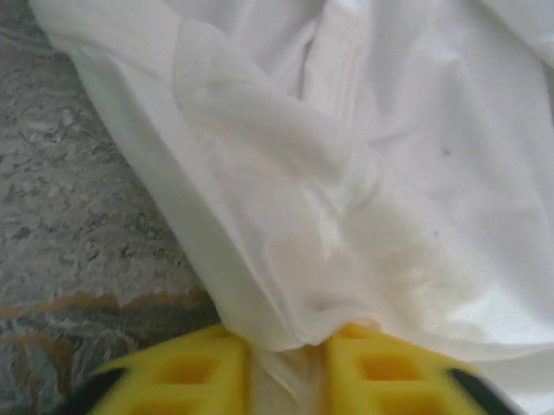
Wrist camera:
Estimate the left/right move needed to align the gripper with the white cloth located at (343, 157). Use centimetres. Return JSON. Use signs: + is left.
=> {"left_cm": -1.6}
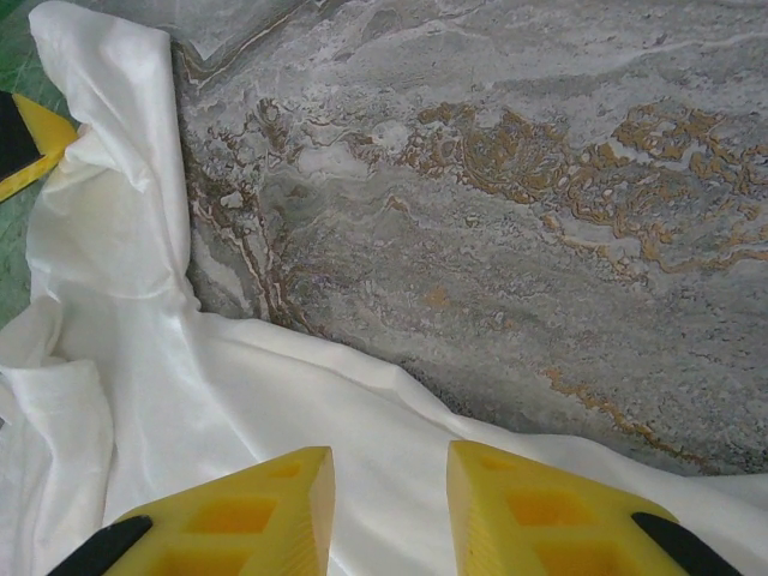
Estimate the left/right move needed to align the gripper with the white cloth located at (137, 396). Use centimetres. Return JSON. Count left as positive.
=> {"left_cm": 13.4}
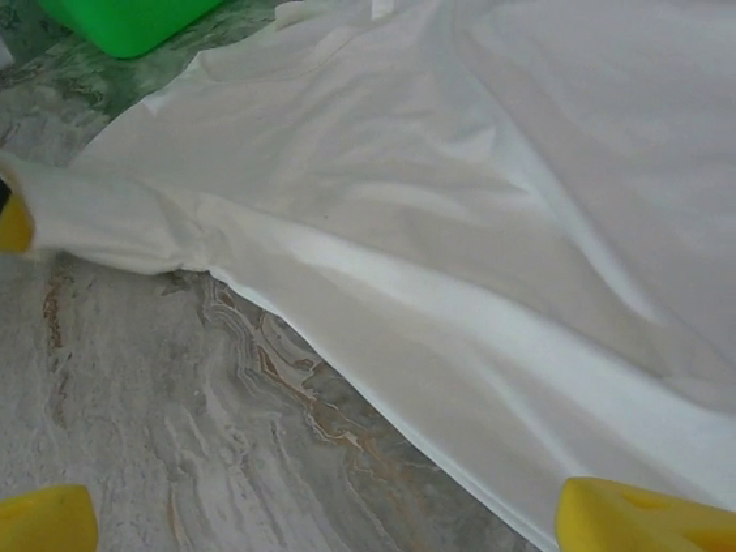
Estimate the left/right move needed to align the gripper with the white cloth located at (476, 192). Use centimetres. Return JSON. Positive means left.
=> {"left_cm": -8.8}
